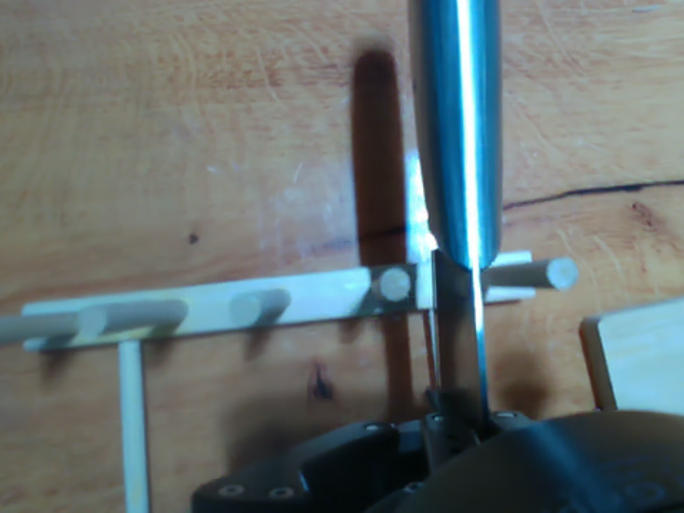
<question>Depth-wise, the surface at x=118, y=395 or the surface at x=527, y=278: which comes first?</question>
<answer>The surface at x=527, y=278.</answer>
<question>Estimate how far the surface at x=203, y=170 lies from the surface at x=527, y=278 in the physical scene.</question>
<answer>Approximately 16.5 centimeters.</answer>
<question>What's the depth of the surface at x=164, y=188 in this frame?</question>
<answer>Approximately 28.9 centimeters.</answer>
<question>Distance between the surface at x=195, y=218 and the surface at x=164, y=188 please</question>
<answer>Approximately 2.0 centimeters.</answer>
